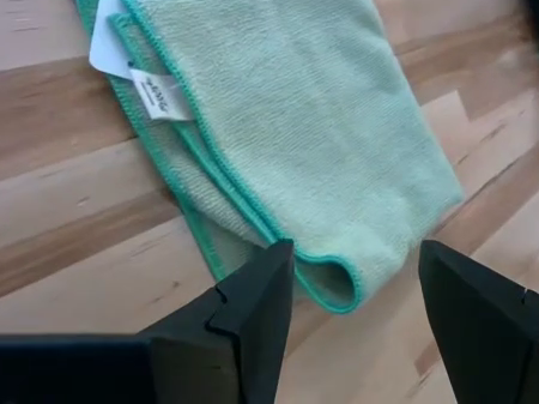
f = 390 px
With the white tag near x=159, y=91 as the reference, is the pale green towel near x=316, y=152 to its left or right in the image?
right
which way does the white tag move in the image to get to the pale green towel near x=316, y=152, up or down?
down
